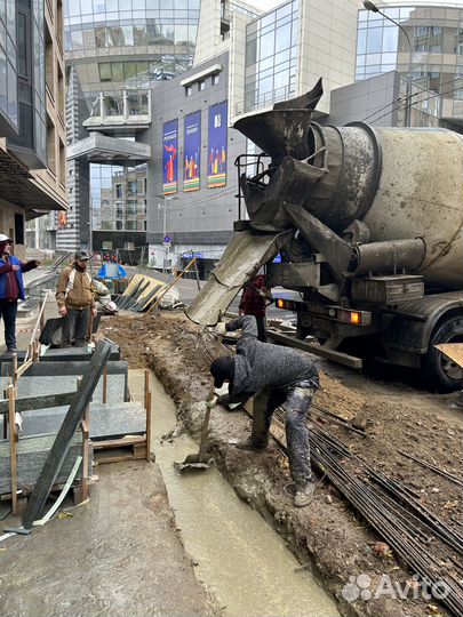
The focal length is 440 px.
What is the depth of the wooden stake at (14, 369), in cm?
439.1
